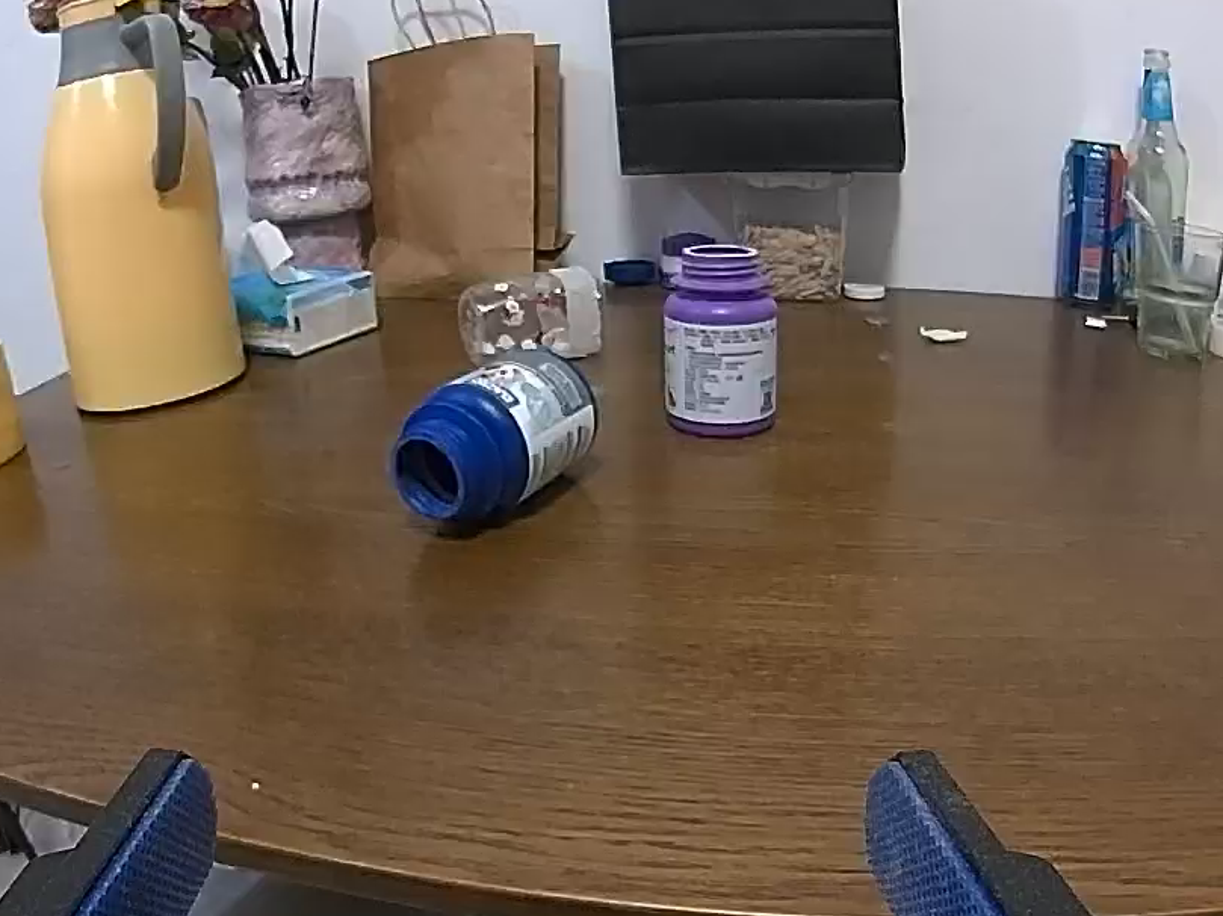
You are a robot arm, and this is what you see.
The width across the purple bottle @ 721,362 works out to 62 mm.
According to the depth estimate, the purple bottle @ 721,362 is 483 mm from the camera.
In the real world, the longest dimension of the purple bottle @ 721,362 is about 105 mm.
